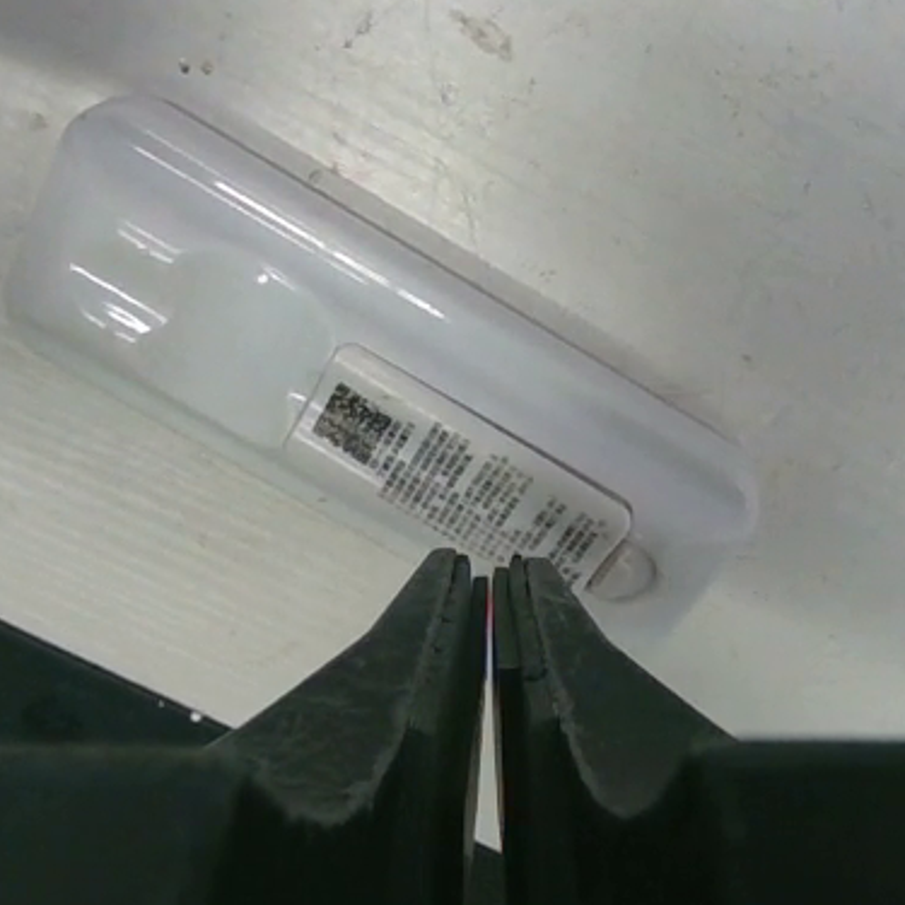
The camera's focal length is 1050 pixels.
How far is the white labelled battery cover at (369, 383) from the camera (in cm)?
17.5
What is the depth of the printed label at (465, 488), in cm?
17.6
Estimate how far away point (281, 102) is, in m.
0.175
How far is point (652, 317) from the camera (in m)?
0.184
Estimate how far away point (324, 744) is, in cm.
7.8
